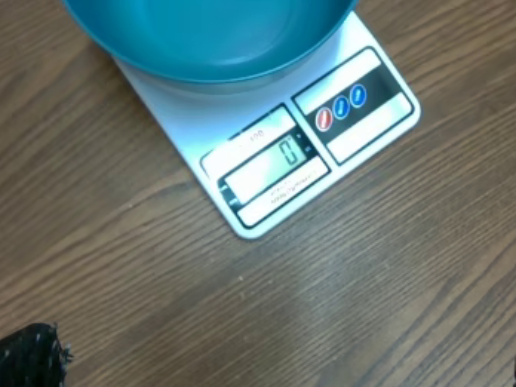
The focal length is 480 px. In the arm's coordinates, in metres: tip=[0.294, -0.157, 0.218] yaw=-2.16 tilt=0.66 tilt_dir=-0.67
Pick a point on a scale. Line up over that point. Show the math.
Scale: pixel (312, 137)
Where the gripper would land: (273, 302)
Gap right in the picture ≈ 0.022 m
Gap up in the picture ≈ 0.107 m
Picture right, in the arm's axes = (cos(yaw), sin(yaw)) = (cos(-2.16), sin(-2.16)) = (-0.556, -0.831)
Picture up, in the arm's axes = (-sin(yaw), cos(yaw)) = (0.831, -0.556)
Move = gap right · picture right + gap up · picture up = 0.022 · (-0.556, -0.831) + 0.107 · (0.831, -0.556) = (0.077, -0.078) m
Target = tip + move = (0.294, -0.157) + (0.077, -0.078) = (0.371, -0.235) m
Distance to move = √(0.077² + (-0.078)²) = 0.110 m
Already lined up (within 0.02 m)? 0.110 ≥ 0.02, so no
